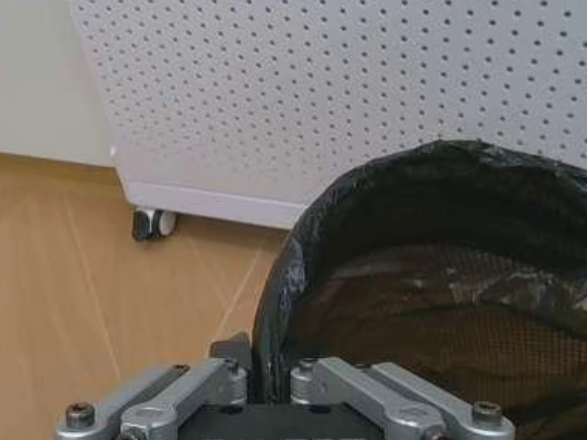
Compute the depth of the spot at <447, 130> in camera coordinates. (in cm) A rough figure will do.

57

What's the depth to the spot at <553, 96> (cm)? A rough figure will do.

52

Depth of the spot at <373, 104> from the viewer (cm)? A rough figure will do.

57

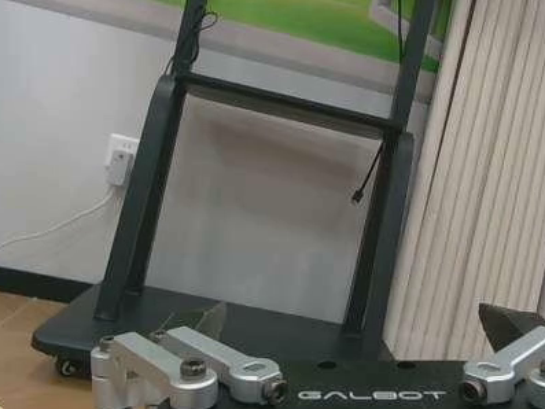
Compute the depth of the spot at <48, 121> in camera coordinates. (in cm) A rough figure will do.

135

What's the depth to the spot at <408, 238> (cm)? A rough figure will do.

127

Depth of the spot at <195, 225> from the viewer (cm)? A rough figure will do.

139

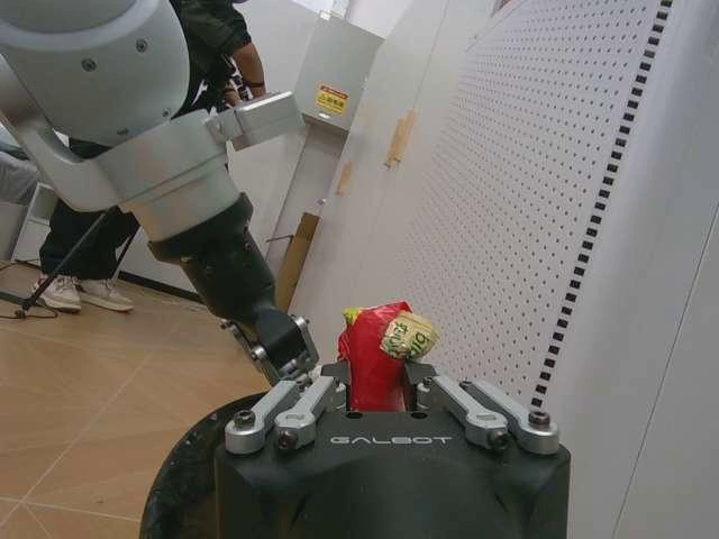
Compute the depth of the spot at <328, 117> in camera coordinates. (in cm) A rough figure will do.

282

What's the depth to the spot at <583, 371> (cm)? A rough figure will do.

43

Depth of the spot at <575, 442> from the viewer (cm)? A rough figure will do.

43

